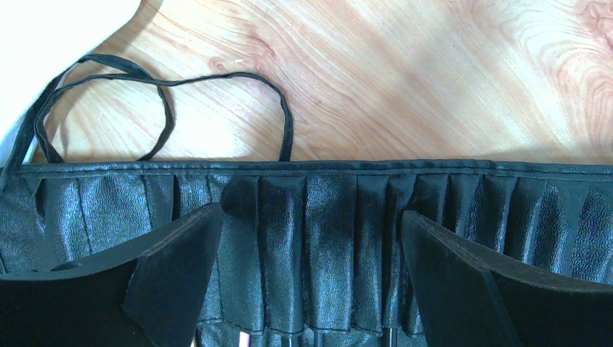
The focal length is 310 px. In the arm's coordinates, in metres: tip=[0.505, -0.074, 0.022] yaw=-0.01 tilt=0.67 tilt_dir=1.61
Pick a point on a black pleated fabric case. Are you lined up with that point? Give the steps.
Black pleated fabric case: at (309, 276)
Spot straight below the gripper: (310, 215)
Offset right in the picture ≈ 0.000 m
Offset up in the picture ≈ -0.028 m
Picture right, in the arm's axes = (cos(yaw), sin(yaw)) = (cos(-0.01), sin(-0.01)) = (1.000, -0.010)
Picture up, in the arm's axes = (-sin(yaw), cos(yaw)) = (0.010, 1.000)
Move = offset right × picture right + offset up × picture up = 0.000 × (1.000, -0.010) + (-0.028) × (0.010, 1.000) = (0.000, -0.028) m
Goal = tip + move = (0.505, -0.074) + (0.000, -0.028) = (0.505, -0.102) m
Length of the move = √(0.000² + (-0.028)²) = 0.028 m
Lined up (within 0.02 m)? 0.028 ≥ 0.02, so no
